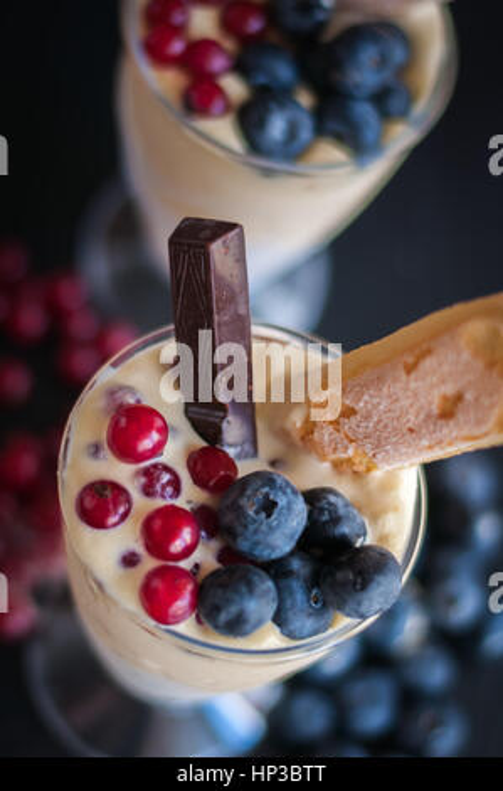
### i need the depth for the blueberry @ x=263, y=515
Approximately 24.9 centimetres

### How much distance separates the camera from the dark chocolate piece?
Approximately 24.7 centimetres

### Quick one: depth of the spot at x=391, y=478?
Approximately 27.1 centimetres

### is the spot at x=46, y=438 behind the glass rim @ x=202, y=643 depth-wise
Yes

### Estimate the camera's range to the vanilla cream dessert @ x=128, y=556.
Approximately 25.7 centimetres

